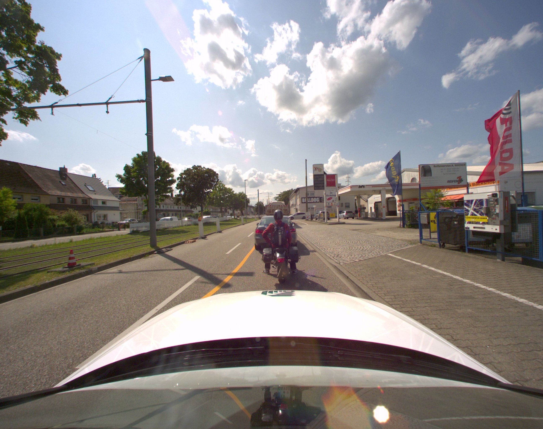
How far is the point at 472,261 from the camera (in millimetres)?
5129

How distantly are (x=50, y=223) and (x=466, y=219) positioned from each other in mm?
32593

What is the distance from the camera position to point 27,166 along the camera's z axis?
102 feet

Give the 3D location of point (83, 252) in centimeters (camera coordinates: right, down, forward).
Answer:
(-972, 195, 1029)

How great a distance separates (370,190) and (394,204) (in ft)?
52.0

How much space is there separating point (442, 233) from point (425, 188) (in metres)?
2.04

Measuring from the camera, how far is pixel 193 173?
1606 inches

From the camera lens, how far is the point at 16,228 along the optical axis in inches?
876

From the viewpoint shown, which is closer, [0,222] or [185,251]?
[185,251]

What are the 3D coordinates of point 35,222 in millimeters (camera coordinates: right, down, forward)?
(-27348, 1022, 23199)

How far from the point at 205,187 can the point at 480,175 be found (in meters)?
38.8

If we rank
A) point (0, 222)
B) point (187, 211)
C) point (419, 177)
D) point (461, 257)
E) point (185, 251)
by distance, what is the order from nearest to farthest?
point (461, 257)
point (419, 177)
point (185, 251)
point (0, 222)
point (187, 211)

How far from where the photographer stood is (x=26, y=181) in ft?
94.8

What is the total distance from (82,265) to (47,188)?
1506 inches

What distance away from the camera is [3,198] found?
69.1 feet

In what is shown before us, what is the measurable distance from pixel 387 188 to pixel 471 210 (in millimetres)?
24873

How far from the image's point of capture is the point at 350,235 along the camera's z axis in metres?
12.2

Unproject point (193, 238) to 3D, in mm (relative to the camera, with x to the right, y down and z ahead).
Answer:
(-5567, 1680, 13813)

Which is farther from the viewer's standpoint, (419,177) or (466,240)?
(419,177)

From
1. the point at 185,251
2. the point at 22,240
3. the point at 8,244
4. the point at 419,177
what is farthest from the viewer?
the point at 22,240

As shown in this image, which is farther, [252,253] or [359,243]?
[359,243]

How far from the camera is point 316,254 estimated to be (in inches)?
299

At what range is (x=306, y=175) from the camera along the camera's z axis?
3672 centimetres
